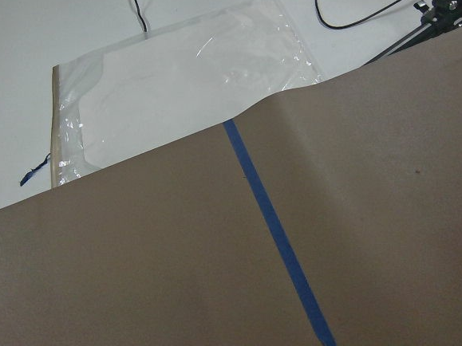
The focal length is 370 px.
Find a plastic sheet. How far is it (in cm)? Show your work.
Location: (156, 87)
Edges: (52, 127), (295, 33)
Apparent size = √((295 − 52)² + (127 − 33)²) = 261 px
Actual size ≈ 37.5 cm
Distance = focal length × actual size ÷ apparent size = 370 × 37.5 ÷ 261 = 53.2 cm
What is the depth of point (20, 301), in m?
0.30
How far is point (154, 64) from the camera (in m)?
0.56
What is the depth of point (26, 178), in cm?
49.6
